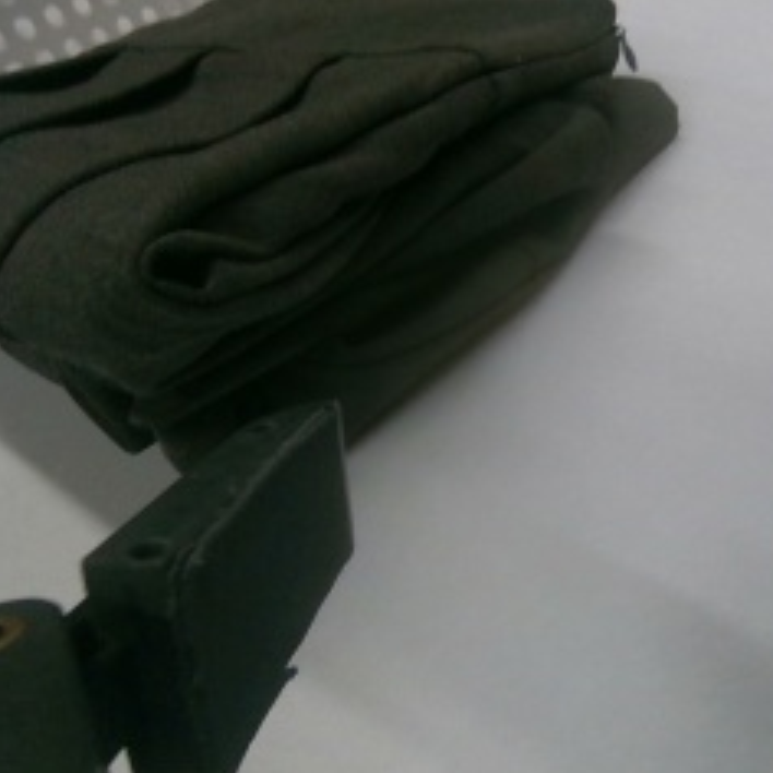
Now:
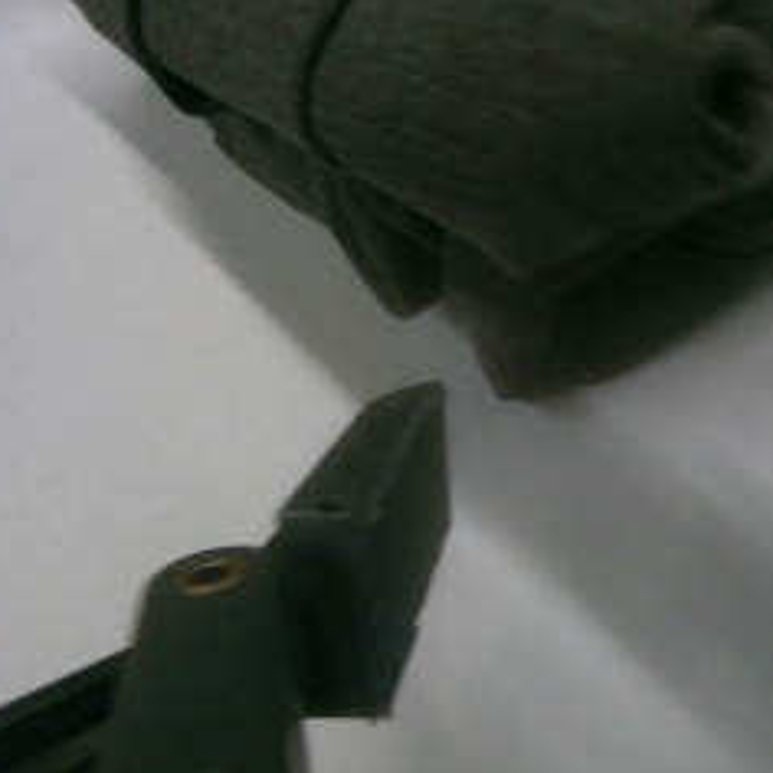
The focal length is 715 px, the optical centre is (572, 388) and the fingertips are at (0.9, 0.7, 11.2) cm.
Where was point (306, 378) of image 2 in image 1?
[67, 518]
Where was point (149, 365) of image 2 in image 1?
out of view
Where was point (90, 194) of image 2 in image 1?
out of view
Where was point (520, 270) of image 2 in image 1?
[140, 389]
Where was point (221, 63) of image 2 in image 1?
out of view
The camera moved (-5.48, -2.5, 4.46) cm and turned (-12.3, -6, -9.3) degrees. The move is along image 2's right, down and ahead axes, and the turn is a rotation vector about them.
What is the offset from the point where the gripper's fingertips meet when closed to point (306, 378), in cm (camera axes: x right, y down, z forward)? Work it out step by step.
Match in image 1: (67, 518)
Lens distortion: small
Without the rotation = (67, 518) rotated by (12.3, 6, 9.3) degrees = (172, 289)
Disparity in x = 172 - 306 = -134 px
Pixels from centre = 172 - 572 = -400 px
Depth = (focal length * move right - pixels from centre * move ahead) / disparity = (715 * (-5.48) - (-400) * 4.46) / (-134) = (-3918.2 - (-1784)) / (-134) = -2134.2 / (-134) = 15.9 cm
Right of the camera = (x - centre x) * depth / focal length = (306 - 572) * 15.9 / 715 = -5.9 cm
Down from the camera = (y - centre y) * depth / focal length = (378 - 388) * 15.9 / 715 = -0.2 cm
Offset = (right, down, depth) - fingertips = (-5.9, -0.2, 15.9) - (0.9, 0.7, 11.2) = (-6.8, -0.9, 4.7) cm
Between the fingers? no
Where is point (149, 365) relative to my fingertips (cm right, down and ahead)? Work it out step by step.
Match in image 1: out of view, so can't triangulate
Depth ≈ 15.9 cm
Right of the camera = (x - centre x) * depth / focal length = (149 - 572) * 15.9 / 715 = -9.4 cm
Down from the camera = (y - centre y) * depth / focal length = (365 - 388) * 15.9 / 715 = -0.5 cm
Offset = (right, down, depth) - fingertips = (-9.4, -0.5, 15.9) - (0.9, 0.7, 11.2) = (-10.3, -1.2, 4.7) cm
Between the fingers? no
